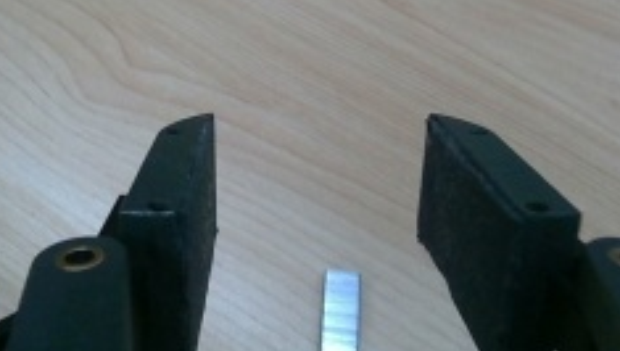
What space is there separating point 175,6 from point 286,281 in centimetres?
14.8

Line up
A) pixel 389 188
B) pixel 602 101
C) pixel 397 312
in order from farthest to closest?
1. pixel 602 101
2. pixel 389 188
3. pixel 397 312

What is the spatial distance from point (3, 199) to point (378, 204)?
0.477 ft

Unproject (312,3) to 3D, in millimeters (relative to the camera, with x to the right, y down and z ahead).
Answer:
(1, -84, 277)

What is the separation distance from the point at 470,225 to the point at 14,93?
0.728 feet

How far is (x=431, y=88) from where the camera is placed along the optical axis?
255mm

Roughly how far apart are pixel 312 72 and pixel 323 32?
2.5cm

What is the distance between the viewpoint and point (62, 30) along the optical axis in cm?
26.0

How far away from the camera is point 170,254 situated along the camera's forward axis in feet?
0.242

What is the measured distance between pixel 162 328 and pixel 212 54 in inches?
7.78

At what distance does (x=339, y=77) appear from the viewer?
0.836 ft

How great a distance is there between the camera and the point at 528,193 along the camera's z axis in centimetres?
7.7

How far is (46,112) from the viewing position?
23.7 cm

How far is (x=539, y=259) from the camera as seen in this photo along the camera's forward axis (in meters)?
0.074

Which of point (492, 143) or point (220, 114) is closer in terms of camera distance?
point (492, 143)

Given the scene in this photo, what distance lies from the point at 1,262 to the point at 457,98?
0.637ft

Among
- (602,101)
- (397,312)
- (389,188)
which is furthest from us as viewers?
(602,101)

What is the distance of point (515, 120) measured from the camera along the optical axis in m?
0.249

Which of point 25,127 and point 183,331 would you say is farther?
point 25,127

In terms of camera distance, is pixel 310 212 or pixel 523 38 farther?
pixel 523 38

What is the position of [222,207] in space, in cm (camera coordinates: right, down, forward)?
(-3.4, 1.2, 22.1)

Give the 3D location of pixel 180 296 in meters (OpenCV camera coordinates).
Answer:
(-0.017, 0.016, 0.076)

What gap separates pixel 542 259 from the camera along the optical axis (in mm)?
74
